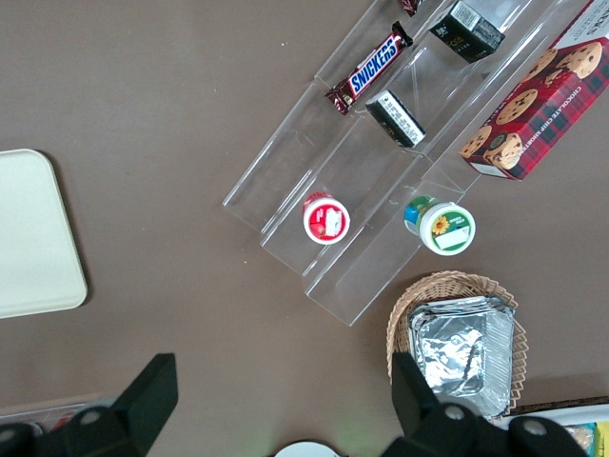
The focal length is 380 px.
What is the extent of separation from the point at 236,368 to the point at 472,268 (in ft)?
1.450

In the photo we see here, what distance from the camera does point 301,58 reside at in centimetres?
55.2

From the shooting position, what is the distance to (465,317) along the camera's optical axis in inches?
24.02

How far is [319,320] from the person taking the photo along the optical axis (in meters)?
0.649

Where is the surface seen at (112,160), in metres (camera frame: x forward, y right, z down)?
(0.571, -0.297, -0.098)

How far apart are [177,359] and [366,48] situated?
0.586m

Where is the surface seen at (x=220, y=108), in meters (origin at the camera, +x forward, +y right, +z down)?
(0.562, -0.134, -0.175)

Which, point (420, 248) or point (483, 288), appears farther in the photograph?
point (483, 288)

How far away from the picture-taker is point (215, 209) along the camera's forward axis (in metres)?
0.598

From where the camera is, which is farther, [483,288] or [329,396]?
[329,396]

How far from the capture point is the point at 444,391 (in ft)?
2.068

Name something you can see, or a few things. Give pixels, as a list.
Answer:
- cream-white tray (33, 239)

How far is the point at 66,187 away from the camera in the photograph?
1.884 feet

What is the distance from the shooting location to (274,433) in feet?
2.279

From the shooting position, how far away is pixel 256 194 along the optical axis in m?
0.595

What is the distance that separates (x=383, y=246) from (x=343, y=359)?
0.766 ft

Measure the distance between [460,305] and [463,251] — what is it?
3.53 inches

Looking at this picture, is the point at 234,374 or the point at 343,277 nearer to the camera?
the point at 343,277
